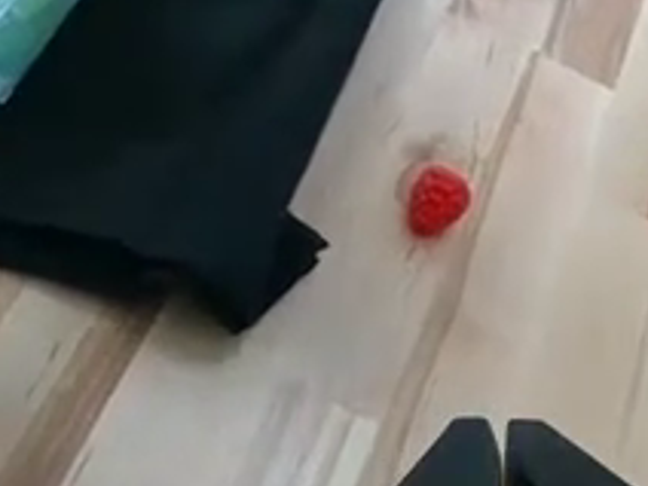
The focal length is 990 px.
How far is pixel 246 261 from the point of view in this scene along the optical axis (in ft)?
1.146

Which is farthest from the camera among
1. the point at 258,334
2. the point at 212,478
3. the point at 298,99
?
the point at 298,99

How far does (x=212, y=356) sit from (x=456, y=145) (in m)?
0.146

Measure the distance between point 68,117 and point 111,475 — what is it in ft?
0.447

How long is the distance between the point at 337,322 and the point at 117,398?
0.275 feet

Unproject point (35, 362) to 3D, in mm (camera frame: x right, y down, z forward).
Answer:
(-95, 40, 339)

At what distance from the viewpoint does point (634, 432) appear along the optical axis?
373 millimetres

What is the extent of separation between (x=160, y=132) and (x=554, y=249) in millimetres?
166

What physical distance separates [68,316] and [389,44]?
0.620 feet

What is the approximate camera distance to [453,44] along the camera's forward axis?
455mm

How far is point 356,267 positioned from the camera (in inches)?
15.12

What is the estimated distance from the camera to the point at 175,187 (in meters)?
0.368

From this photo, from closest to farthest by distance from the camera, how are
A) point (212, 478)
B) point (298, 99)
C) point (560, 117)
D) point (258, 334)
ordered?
point (212, 478) → point (258, 334) → point (298, 99) → point (560, 117)

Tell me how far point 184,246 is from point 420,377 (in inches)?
3.86

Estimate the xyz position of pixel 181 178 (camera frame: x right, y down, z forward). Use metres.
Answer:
(-0.051, -0.023, 0.371)

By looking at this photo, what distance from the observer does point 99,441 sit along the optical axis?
12.99 inches

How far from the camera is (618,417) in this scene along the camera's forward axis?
375 mm

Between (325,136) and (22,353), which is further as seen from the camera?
(325,136)

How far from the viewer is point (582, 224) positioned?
16.48 inches

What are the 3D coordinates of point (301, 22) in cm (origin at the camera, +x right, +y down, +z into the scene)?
(-0.9, -9.2, 42.5)

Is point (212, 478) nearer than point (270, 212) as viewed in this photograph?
Yes

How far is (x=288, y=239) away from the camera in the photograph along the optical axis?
37.6 centimetres

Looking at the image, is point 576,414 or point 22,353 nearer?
point 22,353
